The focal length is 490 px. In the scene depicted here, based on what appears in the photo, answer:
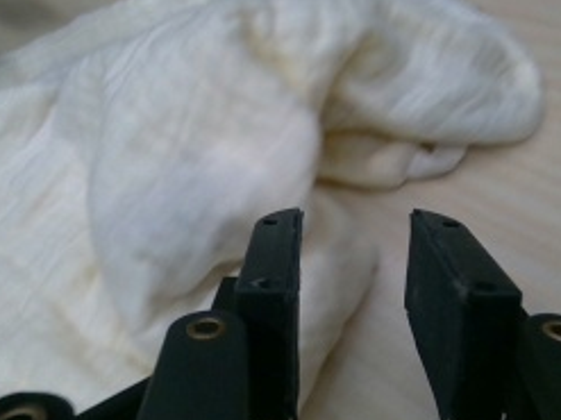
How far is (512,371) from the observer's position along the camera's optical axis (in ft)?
0.232

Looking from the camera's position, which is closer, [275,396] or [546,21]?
[275,396]

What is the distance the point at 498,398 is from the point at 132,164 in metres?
0.120

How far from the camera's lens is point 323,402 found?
13.8 centimetres

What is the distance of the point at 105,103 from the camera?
0.170 m

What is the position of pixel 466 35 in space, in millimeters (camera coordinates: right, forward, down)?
(68, 176, -64)

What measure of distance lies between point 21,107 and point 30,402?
191 mm

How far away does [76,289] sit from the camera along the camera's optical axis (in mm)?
169

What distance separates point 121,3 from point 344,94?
0.143 metres

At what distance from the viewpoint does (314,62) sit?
0.505 ft

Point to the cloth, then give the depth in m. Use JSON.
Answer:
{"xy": [280, 112], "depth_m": 0.150}

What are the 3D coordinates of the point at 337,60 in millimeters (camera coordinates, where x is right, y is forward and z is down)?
(18, 155, -47)

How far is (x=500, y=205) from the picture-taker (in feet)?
0.523

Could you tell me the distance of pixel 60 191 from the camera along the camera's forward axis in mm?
192

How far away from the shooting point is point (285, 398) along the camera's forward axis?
0.247ft

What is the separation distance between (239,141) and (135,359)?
0.074 m

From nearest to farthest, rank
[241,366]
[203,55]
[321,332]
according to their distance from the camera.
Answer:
[241,366] < [321,332] < [203,55]

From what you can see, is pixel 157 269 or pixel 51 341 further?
pixel 51 341
